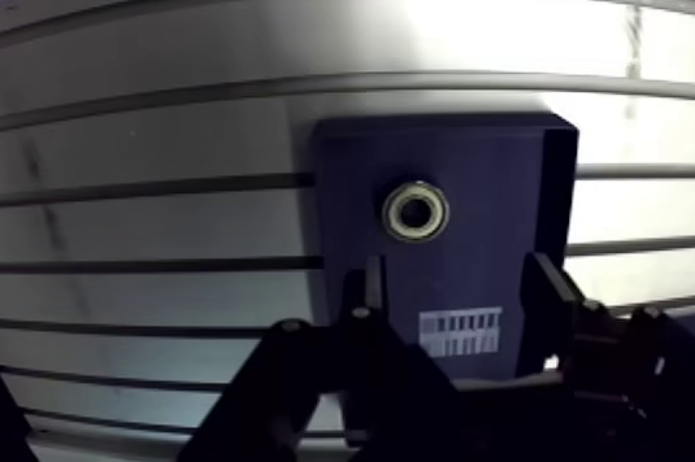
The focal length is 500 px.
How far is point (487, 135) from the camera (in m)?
0.244
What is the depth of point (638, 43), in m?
0.226
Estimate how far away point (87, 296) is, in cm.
29.0
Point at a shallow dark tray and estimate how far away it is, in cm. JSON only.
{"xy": [524, 169], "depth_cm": 25.2}
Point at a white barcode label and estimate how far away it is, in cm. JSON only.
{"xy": [460, 327], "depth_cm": 29.5}
